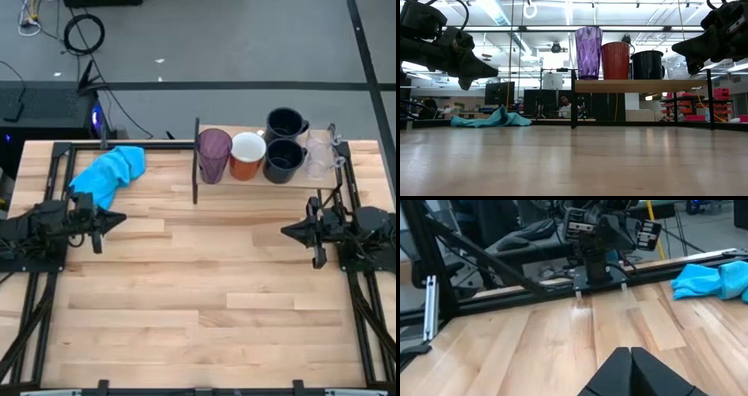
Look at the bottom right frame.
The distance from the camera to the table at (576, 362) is 477mm.
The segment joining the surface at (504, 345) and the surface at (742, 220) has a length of 3511mm.
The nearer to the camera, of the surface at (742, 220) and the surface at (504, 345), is the surface at (504, 345).
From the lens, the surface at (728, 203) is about 4014mm away.
